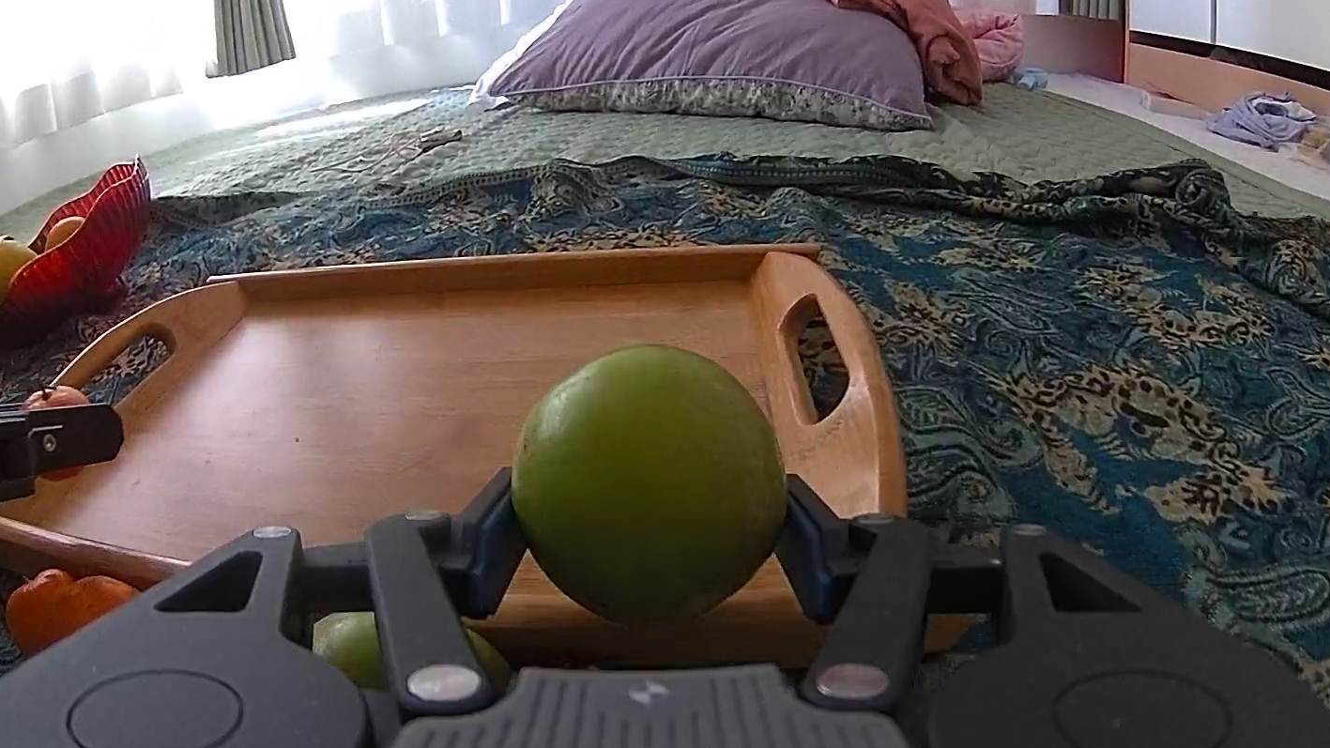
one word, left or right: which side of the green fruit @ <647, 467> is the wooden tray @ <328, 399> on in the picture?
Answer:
left
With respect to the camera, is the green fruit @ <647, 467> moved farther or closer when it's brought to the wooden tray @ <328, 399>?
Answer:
farther
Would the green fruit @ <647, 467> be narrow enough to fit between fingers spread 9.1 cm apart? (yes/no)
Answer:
yes
